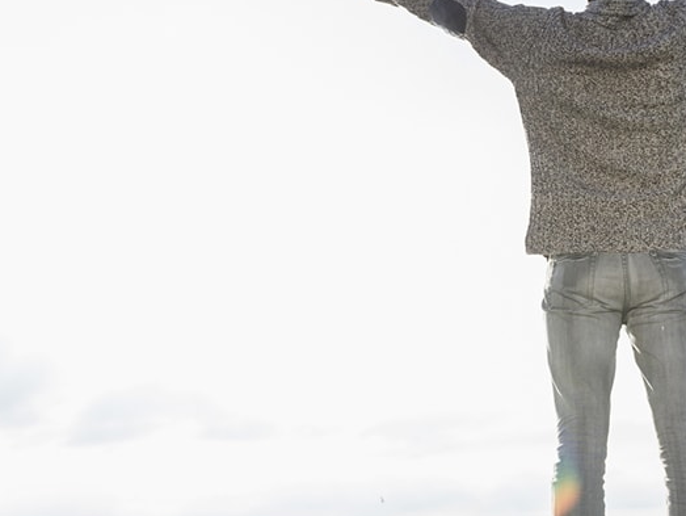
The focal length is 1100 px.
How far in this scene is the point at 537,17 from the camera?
4.27 m

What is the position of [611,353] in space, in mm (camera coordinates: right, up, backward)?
(1011, -358, -4035)

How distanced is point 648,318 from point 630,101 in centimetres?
83

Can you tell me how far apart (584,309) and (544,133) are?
72 centimetres

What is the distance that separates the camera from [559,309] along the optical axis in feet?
13.5

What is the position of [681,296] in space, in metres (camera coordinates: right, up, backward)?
(1.27, -0.14, -4.00)

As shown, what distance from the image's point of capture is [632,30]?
4.13 metres

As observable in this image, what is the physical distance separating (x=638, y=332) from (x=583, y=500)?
26.4 inches

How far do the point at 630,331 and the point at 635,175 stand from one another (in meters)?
0.59

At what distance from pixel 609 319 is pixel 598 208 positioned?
1.39 ft

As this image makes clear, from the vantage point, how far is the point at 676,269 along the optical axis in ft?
13.2

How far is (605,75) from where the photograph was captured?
13.6 ft

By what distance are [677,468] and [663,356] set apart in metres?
0.42

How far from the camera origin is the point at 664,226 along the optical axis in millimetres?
4037

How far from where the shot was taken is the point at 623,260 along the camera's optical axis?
13.2ft

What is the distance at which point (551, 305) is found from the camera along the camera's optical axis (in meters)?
4.13

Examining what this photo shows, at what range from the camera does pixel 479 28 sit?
438 cm

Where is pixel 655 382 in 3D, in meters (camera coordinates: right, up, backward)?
(1.17, -0.47, -4.00)
